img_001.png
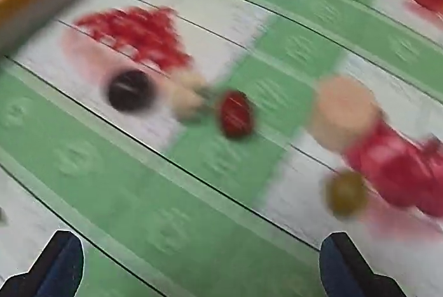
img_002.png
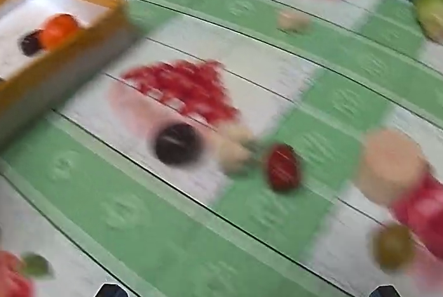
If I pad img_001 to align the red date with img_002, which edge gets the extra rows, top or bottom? Top
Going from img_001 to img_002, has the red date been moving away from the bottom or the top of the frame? The top
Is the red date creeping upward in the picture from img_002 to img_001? Yes
